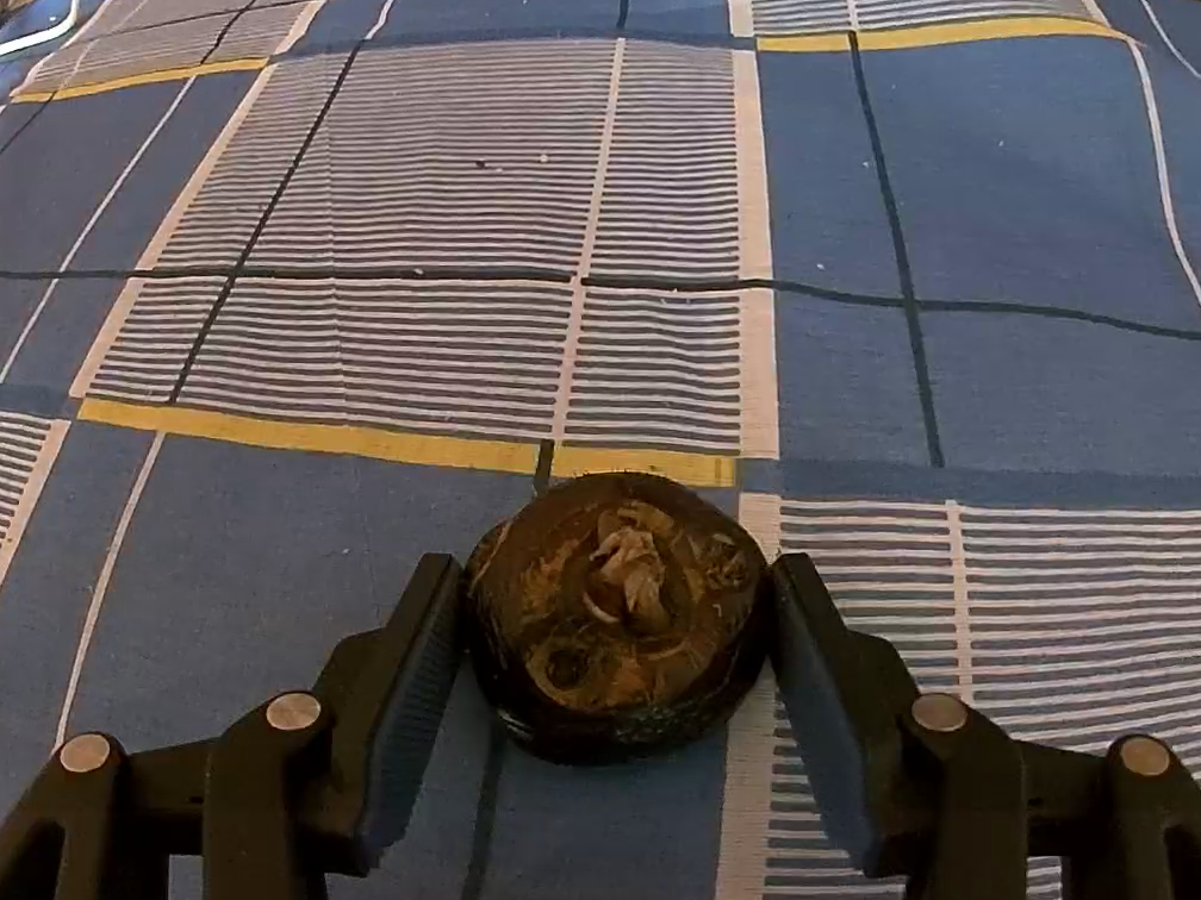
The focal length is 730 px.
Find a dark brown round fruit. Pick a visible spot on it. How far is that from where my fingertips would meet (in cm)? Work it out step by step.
Where the fingertips would meet: at (619, 577), depth ≈ 12.9 cm
Dark brown round fruit: at (618, 611), depth ≈ 9.8 cm
Ahead = object depth − fingertip depth = 9.8 − 12.9 = -3.1 cm
Right of the fingertips ≈ 0.0 cm
Down from the fingertips ≈ -0.4 cm
Straight-line distance = √(ahead² + right² + down²) = √((-3.1)² + 0.0² + (-0.4)²) = 3.1 cm
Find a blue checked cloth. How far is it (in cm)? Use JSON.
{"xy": [983, 235], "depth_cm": 17.1}
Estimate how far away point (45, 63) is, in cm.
27.0
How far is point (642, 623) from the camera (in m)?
0.10
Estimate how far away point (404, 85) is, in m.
0.22
